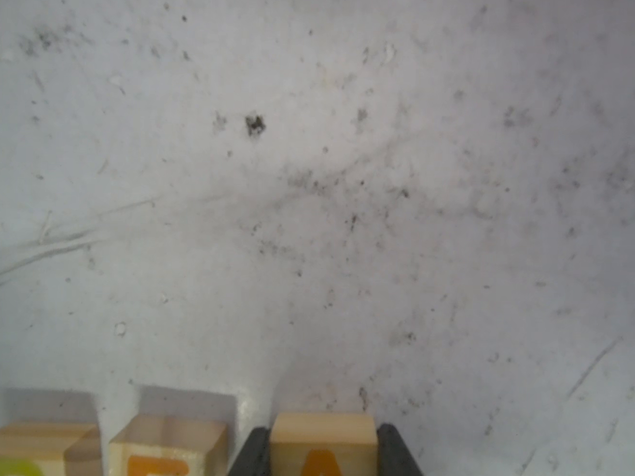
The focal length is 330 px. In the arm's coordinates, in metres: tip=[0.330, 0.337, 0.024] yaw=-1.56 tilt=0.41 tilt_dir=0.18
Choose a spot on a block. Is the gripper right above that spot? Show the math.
Block: at (324, 445)
Where the gripper would land: (322, 444)
Offset right in the image ≈ 0.001 m
Offset up in the image ≈ 0.005 m
Image right, in the arm's axes = (cos(yaw), sin(yaw)) = (cos(-1.56), sin(-1.56)) = (0.011, -1.000)
Image up, in the arm's axes = (-sin(yaw), cos(yaw)) = (1.000, 0.011)
Move = offset right · image right + offset up · image up = 0.001 · (0.011, -1.000) + 0.005 · (1.000, 0.011) = (0.005, -0.001) m
Target = tip + move = (0.330, 0.337) + (0.005, -0.001) = (0.335, 0.336) m
Distance to move = √(0.005² + (-0.001)²) = 0.005 m
Lined up (within 0.02 m)? 0.005 < 0.02, so yes
